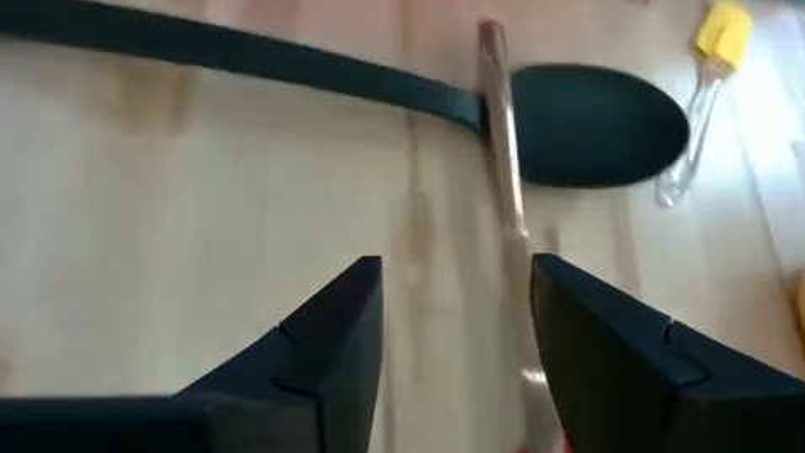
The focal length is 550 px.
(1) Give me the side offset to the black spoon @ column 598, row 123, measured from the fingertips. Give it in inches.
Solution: The arm's lateral step to align the jaws with the black spoon @ column 598, row 123 is 3.1 inches right.
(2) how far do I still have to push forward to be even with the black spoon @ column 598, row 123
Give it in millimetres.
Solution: Ignoring sideways offset, the black spoon @ column 598, row 123 is ahead of the fingertips along the gripper's pointing direction by 170 millimetres.
